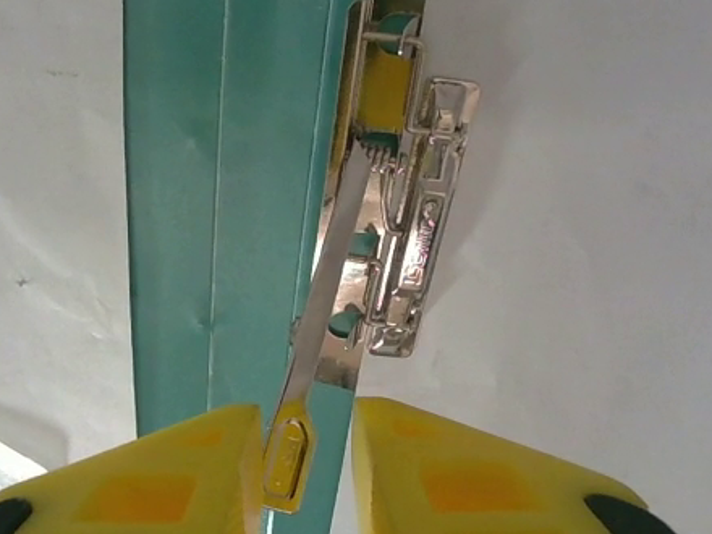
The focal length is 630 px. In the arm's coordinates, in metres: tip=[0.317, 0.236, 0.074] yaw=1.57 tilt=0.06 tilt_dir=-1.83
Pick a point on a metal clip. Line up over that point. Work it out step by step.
Metal clip: pixel (408, 207)
Where the gripper would land: (311, 389)
Error right in the picture ~ 0.020 m
Error up in the picture ~ 0.010 m
Picture right, in the arm's axes = (cos(yaw), sin(yaw)) = (cos(1.57), sin(1.57)) = (0.001, 1.000)
Picture up, in the arm's axes = (-sin(yaw), cos(yaw)) = (-1.000, 0.001)
Move = error right * picture right + error up * picture up = 0.020 * (0.001, 1.000) + 0.010 * (-1.000, 0.001) = (-0.010, 0.020) m
Goal = tip + move = (0.317, 0.236) + (-0.010, 0.020) = (0.307, 0.256) m
Distance to move = sqrt((-0.010)**2 + 0.020**2) = 0.022 m
Already lined up (within 0.02 m)? 0.022 >= 0.02, so no
